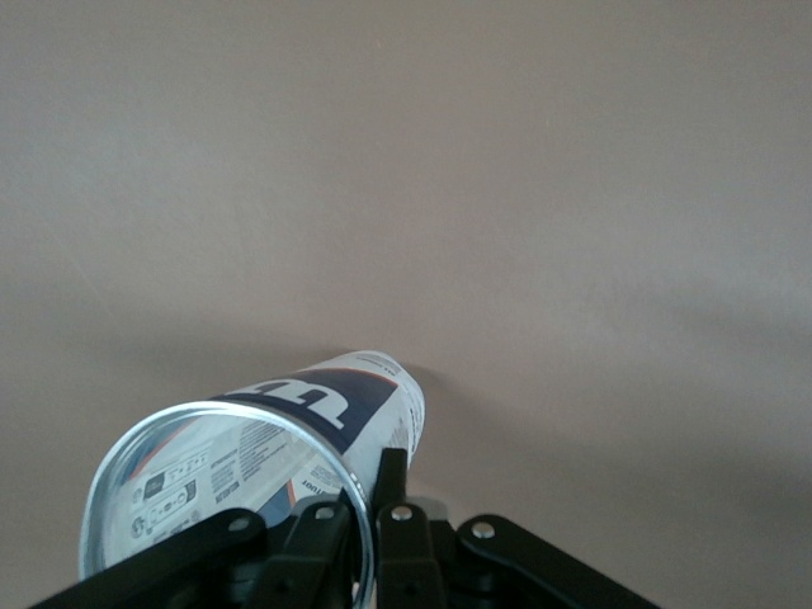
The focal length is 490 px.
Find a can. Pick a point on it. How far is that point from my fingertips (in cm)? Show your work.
Where the fingertips would meet: at (379, 495), depth ≈ 16.4 cm
Can: at (274, 443), depth ≈ 21.2 cm
Forward = object depth − fingertip depth = 21.2 − 16.4 = 4.8 cm
Right of the fingertips ≈ -4.8 cm
Down from the fingertips ≈ -0.5 cm
Distance = √(forward² + right² + down²) = √(4.8² + (-4.8)² + (-0.5)²) = 6.8 cm
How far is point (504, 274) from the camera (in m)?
0.348
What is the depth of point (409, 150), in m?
0.350
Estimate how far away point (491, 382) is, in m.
0.348
